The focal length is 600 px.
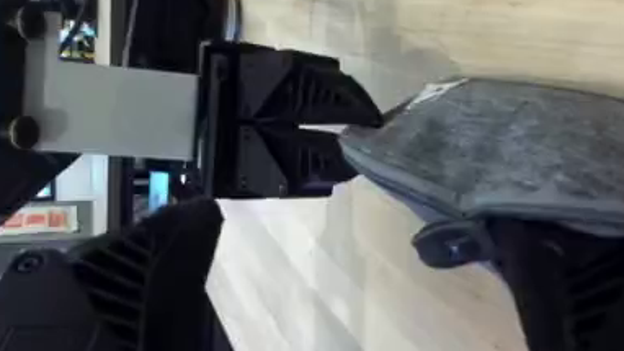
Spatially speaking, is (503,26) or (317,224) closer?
(503,26)

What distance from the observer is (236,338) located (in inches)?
33.67

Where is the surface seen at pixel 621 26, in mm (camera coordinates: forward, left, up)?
(249, -134, 64)

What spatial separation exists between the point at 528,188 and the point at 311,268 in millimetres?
401

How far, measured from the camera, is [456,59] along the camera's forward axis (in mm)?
360

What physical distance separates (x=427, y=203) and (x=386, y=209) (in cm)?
21.0

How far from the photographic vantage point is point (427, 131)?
26.4 cm

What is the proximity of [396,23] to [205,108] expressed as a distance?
0.15 meters

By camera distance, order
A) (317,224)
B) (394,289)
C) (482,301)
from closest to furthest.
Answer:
(482,301) → (394,289) → (317,224)

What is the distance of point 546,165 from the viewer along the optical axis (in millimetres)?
206

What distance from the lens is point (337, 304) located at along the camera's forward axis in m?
0.53

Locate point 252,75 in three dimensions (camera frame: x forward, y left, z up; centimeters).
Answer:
(36.3, 3.6, 6.0)

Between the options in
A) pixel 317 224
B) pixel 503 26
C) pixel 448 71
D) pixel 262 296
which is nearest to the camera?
pixel 503 26

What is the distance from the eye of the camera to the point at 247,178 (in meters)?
0.37

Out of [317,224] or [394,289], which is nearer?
[394,289]

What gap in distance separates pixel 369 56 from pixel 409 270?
6.67 inches

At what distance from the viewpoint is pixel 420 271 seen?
1.321ft

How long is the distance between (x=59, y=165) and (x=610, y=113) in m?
0.34

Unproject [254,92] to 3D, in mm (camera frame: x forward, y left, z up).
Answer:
(361, 34, 50)

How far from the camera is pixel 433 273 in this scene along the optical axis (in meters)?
0.39

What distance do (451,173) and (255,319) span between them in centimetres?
57.3

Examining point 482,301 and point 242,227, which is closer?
point 482,301

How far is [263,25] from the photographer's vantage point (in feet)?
2.35
